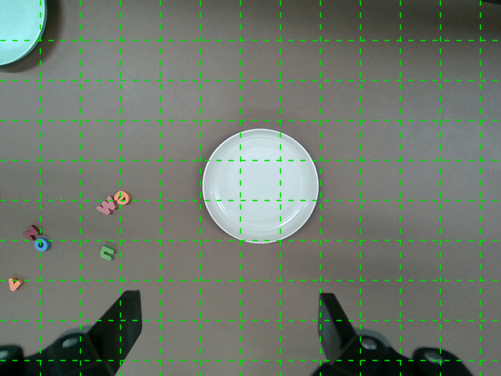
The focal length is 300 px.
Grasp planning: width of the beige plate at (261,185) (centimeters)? 20.0 cm.
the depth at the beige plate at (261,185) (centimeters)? 53.8 cm.
